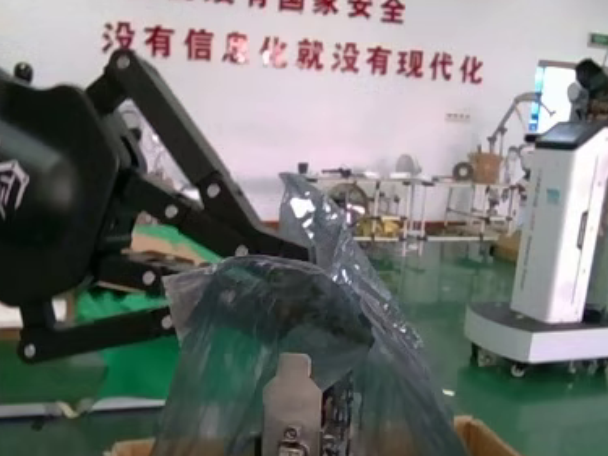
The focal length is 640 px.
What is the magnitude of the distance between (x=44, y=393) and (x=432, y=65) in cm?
468.9

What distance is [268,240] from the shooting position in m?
0.21

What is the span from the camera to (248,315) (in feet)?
0.54

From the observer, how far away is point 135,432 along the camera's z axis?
2.30 m

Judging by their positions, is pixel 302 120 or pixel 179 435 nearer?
pixel 179 435

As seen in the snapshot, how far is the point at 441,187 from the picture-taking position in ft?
19.36

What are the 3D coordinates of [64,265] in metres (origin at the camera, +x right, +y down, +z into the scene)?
(-0.081, 0.012, 0.208)

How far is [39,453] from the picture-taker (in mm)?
2097

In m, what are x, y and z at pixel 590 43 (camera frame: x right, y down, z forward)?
(2.719, -1.747, 6.408)

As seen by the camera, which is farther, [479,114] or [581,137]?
[479,114]

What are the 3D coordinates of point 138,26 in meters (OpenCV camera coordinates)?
(-1.361, -1.644, 5.253)

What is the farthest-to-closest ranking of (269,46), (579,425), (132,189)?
(269,46) > (579,425) > (132,189)

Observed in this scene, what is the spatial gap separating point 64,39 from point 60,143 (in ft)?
17.86

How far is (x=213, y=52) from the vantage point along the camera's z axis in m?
5.43

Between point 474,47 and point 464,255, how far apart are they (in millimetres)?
1949

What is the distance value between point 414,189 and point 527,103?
154.8 centimetres

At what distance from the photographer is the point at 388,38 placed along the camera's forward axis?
19.214ft

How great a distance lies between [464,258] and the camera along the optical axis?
18.436ft

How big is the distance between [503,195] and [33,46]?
13.597 ft

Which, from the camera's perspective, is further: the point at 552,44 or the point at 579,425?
the point at 552,44

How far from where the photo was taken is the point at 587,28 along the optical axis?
20.954 ft

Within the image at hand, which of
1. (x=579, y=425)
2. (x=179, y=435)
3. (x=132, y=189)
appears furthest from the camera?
(x=579, y=425)

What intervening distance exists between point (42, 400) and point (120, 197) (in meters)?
2.56
